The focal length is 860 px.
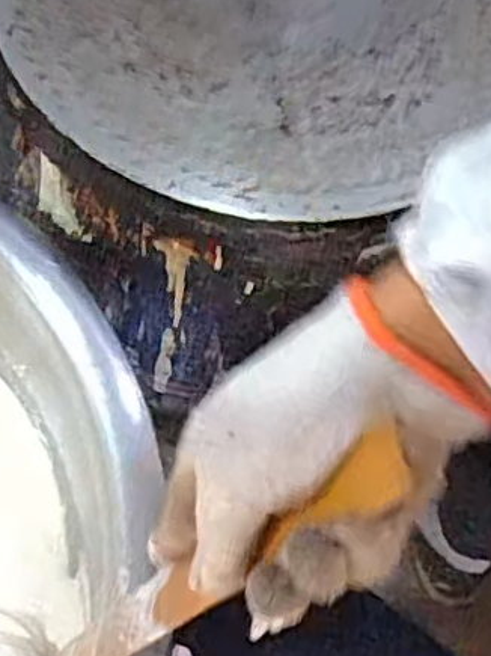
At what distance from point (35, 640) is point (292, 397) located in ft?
1.17

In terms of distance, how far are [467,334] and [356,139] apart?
0.28 meters

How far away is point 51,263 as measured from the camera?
579mm

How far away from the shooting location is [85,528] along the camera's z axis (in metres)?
0.59

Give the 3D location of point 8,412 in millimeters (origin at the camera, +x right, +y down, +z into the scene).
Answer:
(-197, 70, 698)

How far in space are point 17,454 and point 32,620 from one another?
13.8cm

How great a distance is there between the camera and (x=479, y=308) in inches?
11.46

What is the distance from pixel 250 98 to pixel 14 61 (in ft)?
0.51

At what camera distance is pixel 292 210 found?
520mm

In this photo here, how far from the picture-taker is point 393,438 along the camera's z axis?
0.936ft

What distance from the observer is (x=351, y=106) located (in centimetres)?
55.1

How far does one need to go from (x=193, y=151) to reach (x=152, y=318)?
0.23 meters

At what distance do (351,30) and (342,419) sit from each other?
362mm

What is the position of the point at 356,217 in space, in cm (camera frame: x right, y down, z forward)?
(6.6, -6.7, 52.4)

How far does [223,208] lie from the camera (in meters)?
0.52

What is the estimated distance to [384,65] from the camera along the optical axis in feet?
1.86

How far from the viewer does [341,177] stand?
53.4 centimetres

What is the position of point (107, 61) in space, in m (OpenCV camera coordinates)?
(-0.089, -0.173, 0.544)
